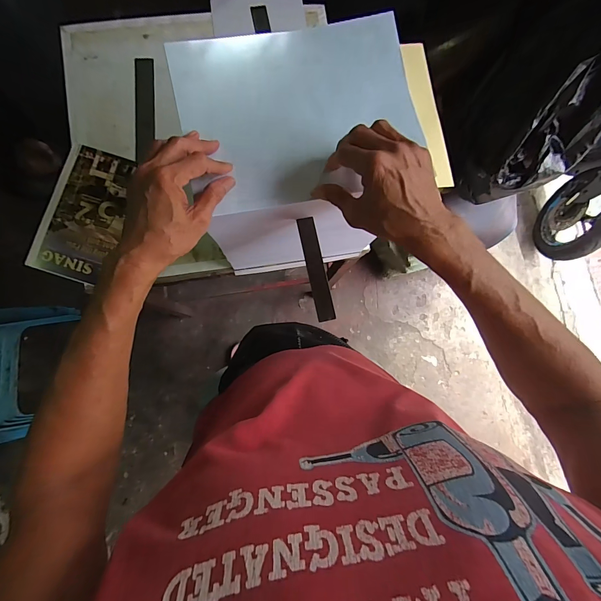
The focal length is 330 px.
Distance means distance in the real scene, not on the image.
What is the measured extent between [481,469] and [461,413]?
1.525 metres

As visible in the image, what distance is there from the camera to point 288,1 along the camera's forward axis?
78.0cm

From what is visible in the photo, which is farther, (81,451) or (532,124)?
(532,124)

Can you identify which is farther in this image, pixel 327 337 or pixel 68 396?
pixel 327 337

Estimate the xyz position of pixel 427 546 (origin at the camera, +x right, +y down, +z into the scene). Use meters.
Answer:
(0.063, 0.122, 0.164)

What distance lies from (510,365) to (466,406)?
138.3 centimetres

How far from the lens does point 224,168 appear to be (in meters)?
0.356

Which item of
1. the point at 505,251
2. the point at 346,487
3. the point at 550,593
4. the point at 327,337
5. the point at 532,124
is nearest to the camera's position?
the point at 550,593

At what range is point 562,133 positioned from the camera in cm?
84.7

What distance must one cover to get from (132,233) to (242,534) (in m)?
0.268

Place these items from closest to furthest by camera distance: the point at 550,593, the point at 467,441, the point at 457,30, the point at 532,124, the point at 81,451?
the point at 550,593, the point at 467,441, the point at 81,451, the point at 532,124, the point at 457,30

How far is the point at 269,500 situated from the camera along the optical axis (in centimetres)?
19.7

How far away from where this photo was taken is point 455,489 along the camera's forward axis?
0.193 metres

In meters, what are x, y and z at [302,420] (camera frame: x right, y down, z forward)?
(0.002, 0.105, 0.287)

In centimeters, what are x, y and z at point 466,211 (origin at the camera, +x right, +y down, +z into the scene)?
(65.2, -34.8, 129.2)

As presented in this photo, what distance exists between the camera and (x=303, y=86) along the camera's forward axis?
15.51 inches

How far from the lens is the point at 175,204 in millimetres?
310

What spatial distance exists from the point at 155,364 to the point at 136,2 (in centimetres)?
184.7

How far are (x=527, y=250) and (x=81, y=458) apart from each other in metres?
2.621

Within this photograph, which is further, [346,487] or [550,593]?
[346,487]

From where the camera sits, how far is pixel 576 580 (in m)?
0.153

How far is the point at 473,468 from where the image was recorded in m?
0.207

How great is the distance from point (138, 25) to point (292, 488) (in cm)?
98.4
